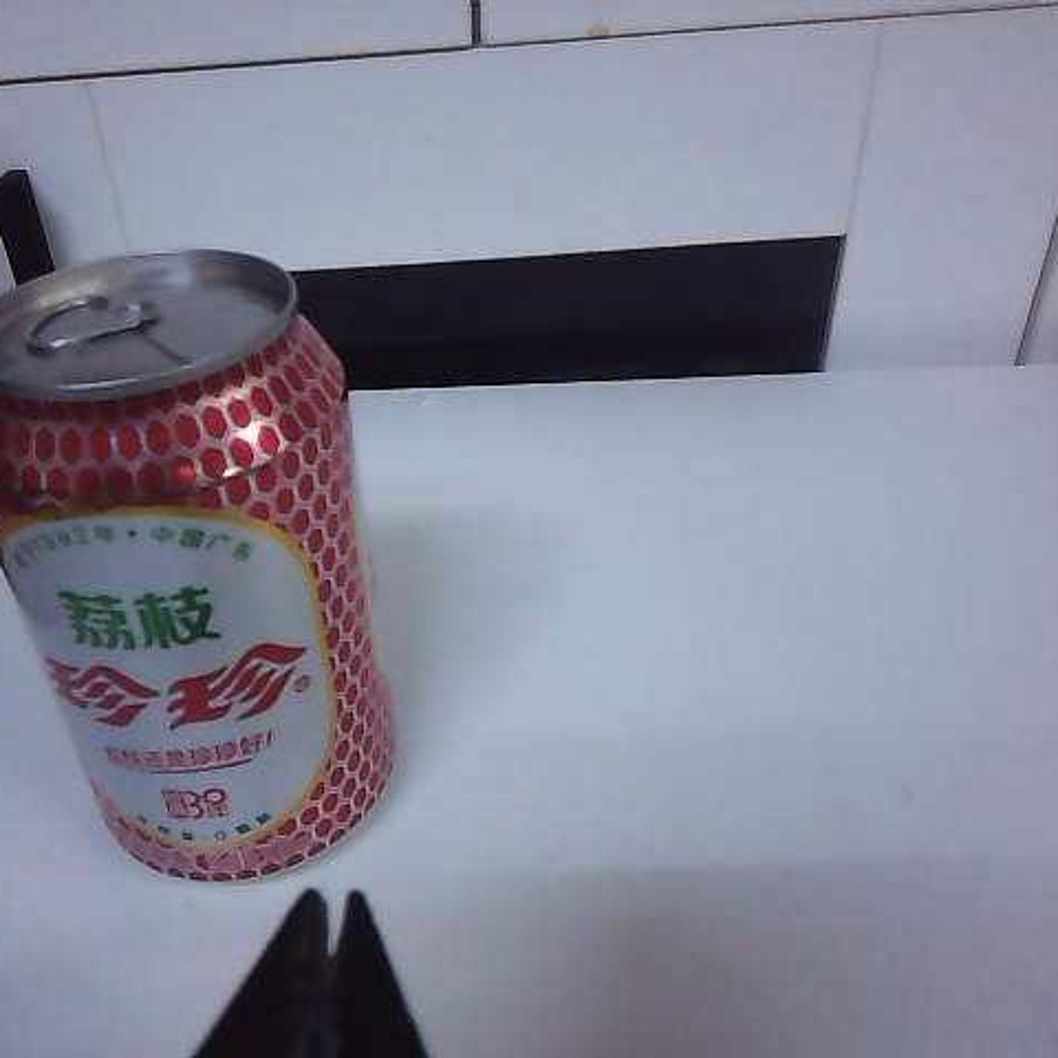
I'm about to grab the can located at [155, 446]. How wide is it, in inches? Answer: roughly 2.3 inches
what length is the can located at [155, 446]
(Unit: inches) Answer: roughly 4.7 inches
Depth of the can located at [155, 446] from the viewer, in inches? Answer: roughly 5.8 inches
